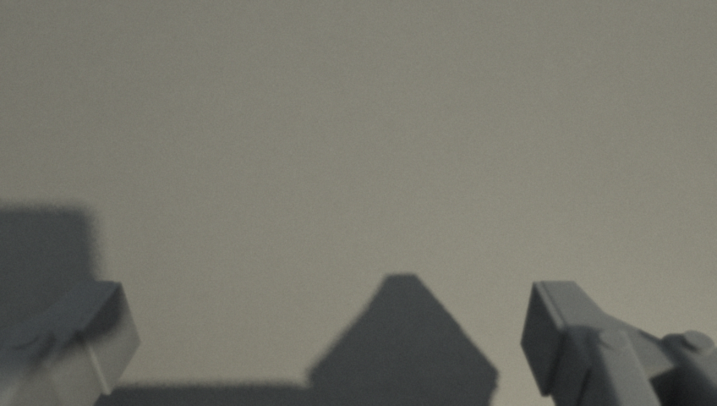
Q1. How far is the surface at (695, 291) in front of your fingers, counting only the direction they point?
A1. 3.4 centimeters in the pointing direction.

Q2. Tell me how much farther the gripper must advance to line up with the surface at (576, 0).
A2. Approx. 17.1 centimeters.

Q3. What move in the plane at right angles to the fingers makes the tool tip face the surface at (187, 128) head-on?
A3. Adjust 6.0 centimeters left and 1.8 centimeters up.

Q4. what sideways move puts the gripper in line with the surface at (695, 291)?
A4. That's 11.5 centimeters right.

